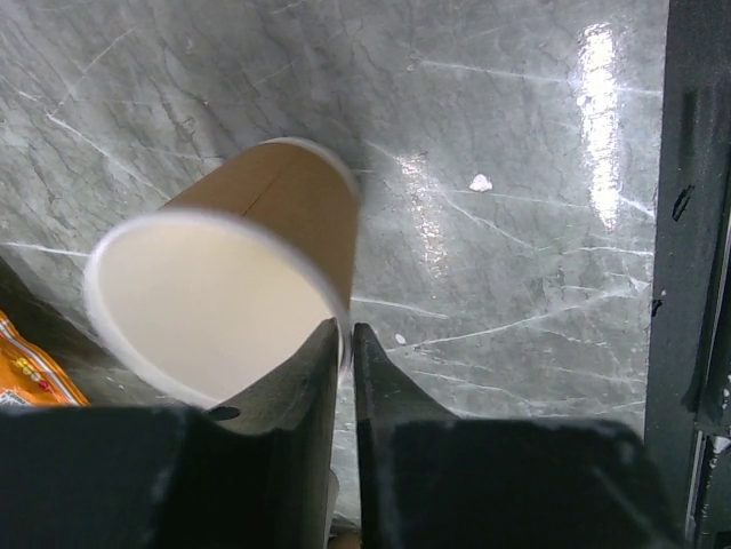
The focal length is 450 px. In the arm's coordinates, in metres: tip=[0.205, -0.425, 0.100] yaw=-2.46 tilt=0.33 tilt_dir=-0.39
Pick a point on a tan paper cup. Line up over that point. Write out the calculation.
Tan paper cup: pixel (207, 288)
Where the gripper would land: (382, 216)
Error right in the picture: about -0.057 m
Error up in the picture: about 0.000 m
Picture right, in the arm's axes = (cos(yaw), sin(yaw)) = (cos(-2.46), sin(-2.46)) = (-0.777, -0.630)
Picture up, in the arm's axes = (-sin(yaw), cos(yaw)) = (0.630, -0.777)
Move = error right * picture right + error up * picture up = -0.057 * (-0.777, -0.630) + 0.000 * (0.630, -0.777) = (0.044, 0.036) m
Target = tip + move = (0.205, -0.425) + (0.044, 0.036) = (0.249, -0.389) m
Distance to move = sqrt(0.044^2 + 0.036^2) = 0.057 m
Lined up to begin with (within 0.02 m)? 0.057 >= 0.02, so no
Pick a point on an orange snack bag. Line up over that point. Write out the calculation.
Orange snack bag: pixel (31, 378)
Where the gripper would land: (382, 216)
Error right in the picture: about -0.208 m
Error up in the picture: about -0.104 m
Picture right, in the arm's axes = (cos(yaw), sin(yaw)) = (cos(-2.46), sin(-2.46)) = (-0.777, -0.630)
Picture up, in the arm's axes = (-sin(yaw), cos(yaw)) = (0.630, -0.777)
Move = error right * picture right + error up * picture up = -0.208 * (-0.777, -0.630) + (-0.104) * (0.630, -0.777) = (0.096, 0.212) m
Target = tip + move = (0.205, -0.425) + (0.096, 0.212) = (0.301, -0.213) m
Distance to move = sqrt(0.096^2 + 0.212^2) = 0.233 m
Lined up to begin with (within 0.02 m)? 0.233 >= 0.02, so no
